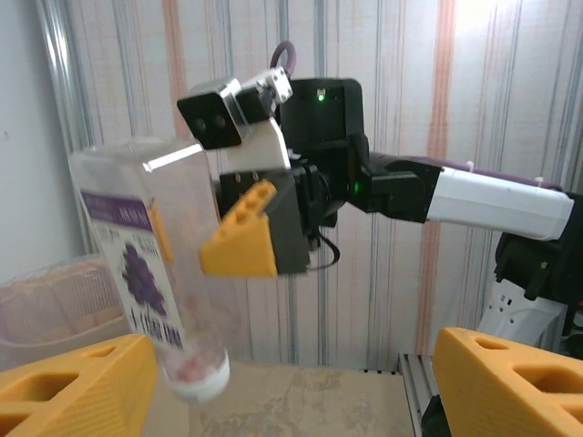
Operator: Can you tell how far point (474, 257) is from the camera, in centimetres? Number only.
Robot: 74
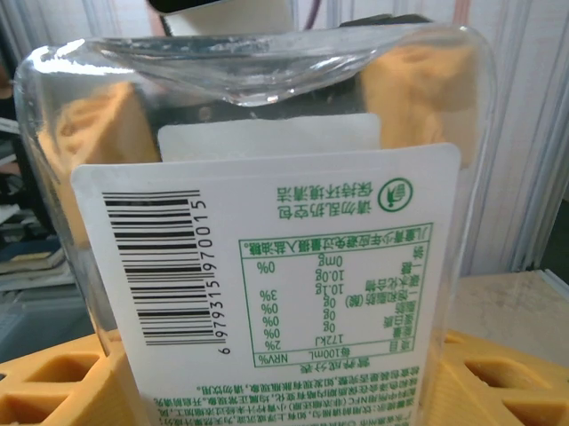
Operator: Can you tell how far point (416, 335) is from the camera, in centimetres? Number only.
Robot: 6
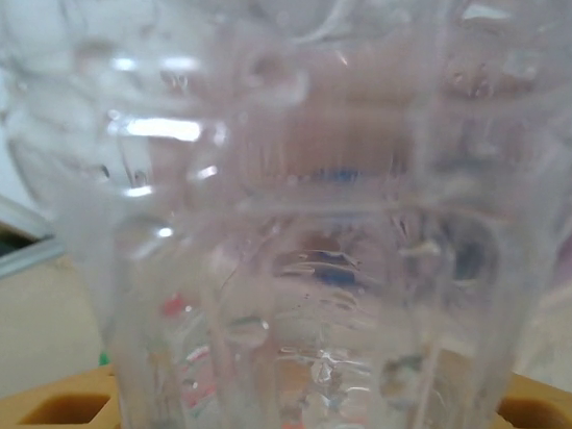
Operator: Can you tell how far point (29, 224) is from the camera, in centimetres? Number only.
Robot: 78
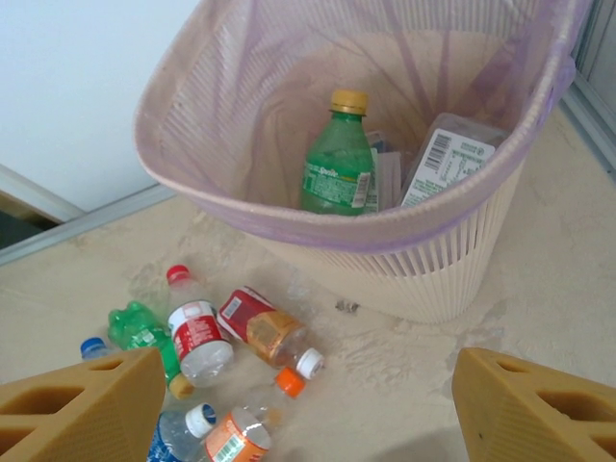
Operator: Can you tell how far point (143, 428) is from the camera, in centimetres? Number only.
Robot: 8
